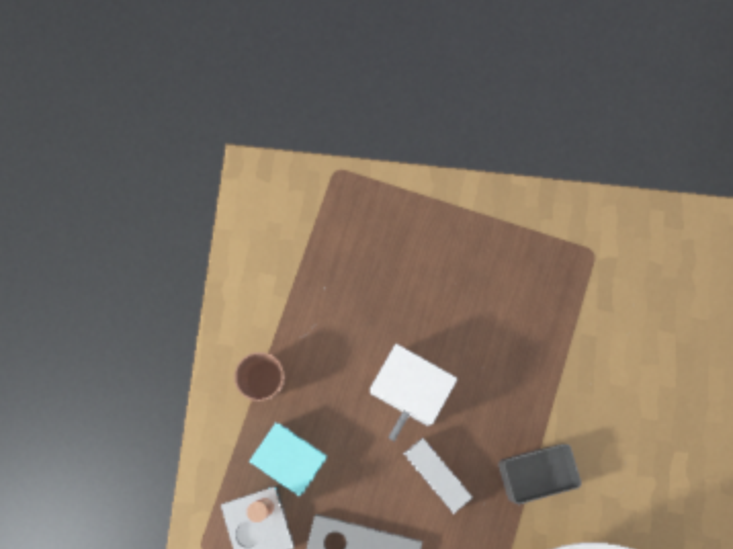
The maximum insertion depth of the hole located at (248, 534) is 0.9 cm.
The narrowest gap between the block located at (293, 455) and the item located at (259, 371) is 2.7 cm.
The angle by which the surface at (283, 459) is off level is 0°.
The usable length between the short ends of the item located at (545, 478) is 7.3 cm.
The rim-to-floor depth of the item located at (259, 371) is 4.3 cm.
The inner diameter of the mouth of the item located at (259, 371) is 4.9 cm.
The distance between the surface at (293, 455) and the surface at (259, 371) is 10.8 cm.
